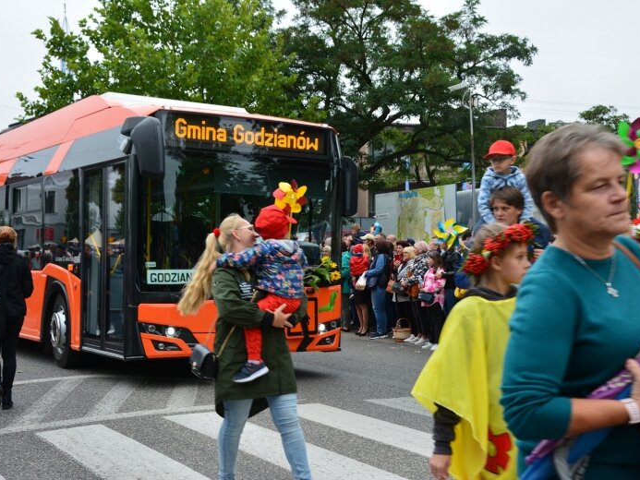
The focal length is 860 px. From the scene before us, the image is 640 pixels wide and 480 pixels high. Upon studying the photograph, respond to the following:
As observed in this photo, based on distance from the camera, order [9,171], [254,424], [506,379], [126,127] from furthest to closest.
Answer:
[9,171]
[126,127]
[254,424]
[506,379]

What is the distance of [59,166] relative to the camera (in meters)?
11.5

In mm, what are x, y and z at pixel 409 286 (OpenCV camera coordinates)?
(1554, 809, 14851)

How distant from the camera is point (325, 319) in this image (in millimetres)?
10172

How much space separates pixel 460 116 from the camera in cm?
3269

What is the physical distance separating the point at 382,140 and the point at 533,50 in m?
7.06

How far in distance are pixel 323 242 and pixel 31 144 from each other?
17.7 feet

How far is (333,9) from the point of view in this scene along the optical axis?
3365 centimetres

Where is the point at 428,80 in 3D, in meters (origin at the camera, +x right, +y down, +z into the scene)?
(3.91, -5.77, 30.99)

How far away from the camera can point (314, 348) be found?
1004cm

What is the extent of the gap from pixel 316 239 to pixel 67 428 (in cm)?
398

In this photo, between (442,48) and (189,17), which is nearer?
(189,17)

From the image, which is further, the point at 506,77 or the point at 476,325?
the point at 506,77

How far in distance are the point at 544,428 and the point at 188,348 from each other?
25.6 feet

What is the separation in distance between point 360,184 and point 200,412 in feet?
89.7

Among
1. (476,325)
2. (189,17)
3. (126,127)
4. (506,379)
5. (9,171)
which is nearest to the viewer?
(506,379)

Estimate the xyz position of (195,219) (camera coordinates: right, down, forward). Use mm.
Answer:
(-1367, -228, 9398)

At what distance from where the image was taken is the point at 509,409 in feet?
6.31

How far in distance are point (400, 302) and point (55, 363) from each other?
6.26m

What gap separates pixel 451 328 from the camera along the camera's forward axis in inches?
120

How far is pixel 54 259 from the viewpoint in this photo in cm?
1161

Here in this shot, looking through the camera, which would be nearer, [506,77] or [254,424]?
[254,424]

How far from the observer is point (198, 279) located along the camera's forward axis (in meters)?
5.24
